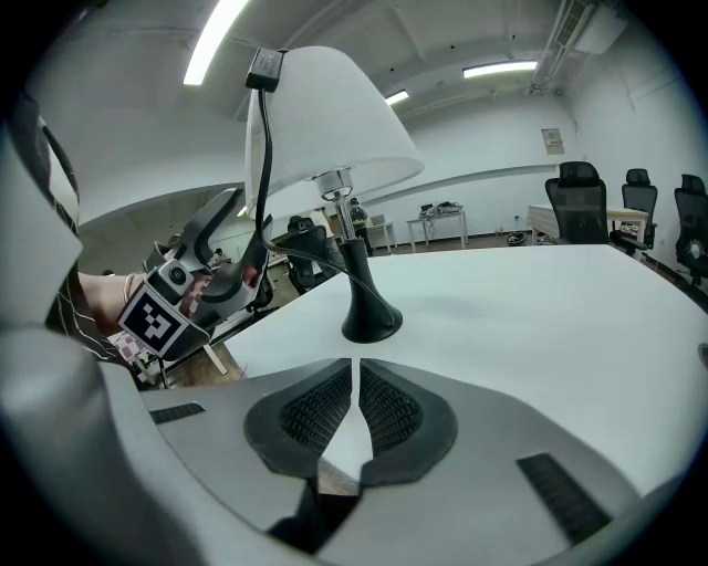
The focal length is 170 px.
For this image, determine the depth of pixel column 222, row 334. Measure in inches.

80.6

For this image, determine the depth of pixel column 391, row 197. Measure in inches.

152.6

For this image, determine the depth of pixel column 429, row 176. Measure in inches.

123.6

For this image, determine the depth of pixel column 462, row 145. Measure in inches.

97.3

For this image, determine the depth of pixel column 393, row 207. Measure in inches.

155.5

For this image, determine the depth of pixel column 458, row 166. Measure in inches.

107.2

